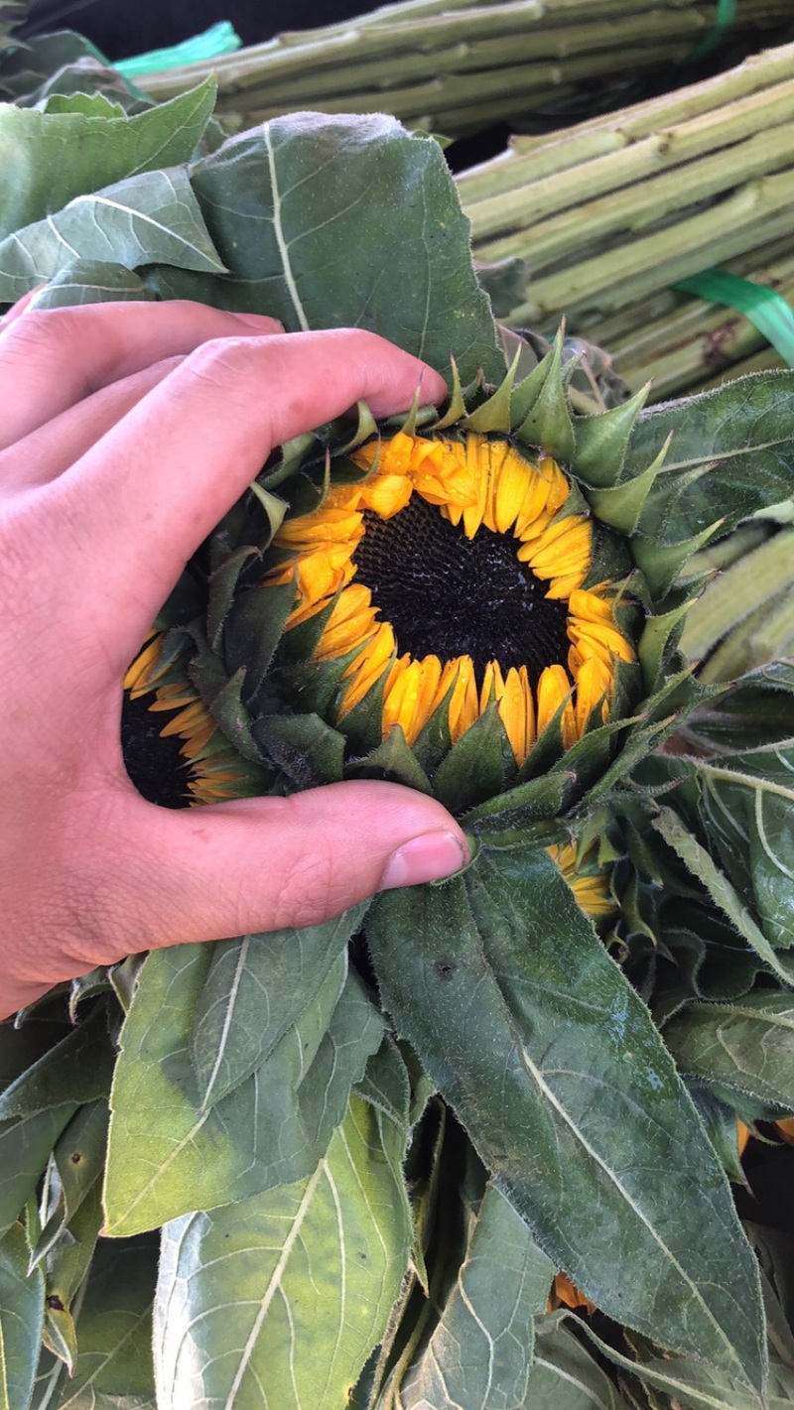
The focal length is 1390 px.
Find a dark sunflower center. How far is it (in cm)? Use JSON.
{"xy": [458, 592], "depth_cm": 29.0}
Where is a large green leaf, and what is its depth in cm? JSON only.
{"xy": [572, 1101], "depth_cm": 28.3}
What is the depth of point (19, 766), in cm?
25.0
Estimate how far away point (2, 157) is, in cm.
32.2
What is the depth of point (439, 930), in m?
0.30
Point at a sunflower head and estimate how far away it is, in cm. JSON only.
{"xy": [436, 613], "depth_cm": 28.8}
